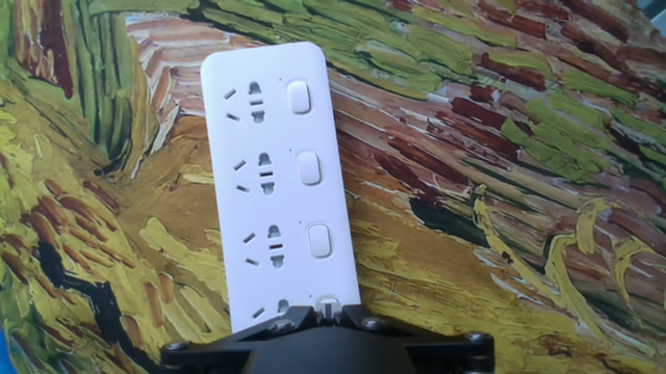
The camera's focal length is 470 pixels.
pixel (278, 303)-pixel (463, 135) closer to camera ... Pixel (278, 303)
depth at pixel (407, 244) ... 29 cm
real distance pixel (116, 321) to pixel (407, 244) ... 18 cm
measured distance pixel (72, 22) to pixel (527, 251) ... 32 cm
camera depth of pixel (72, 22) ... 29 cm
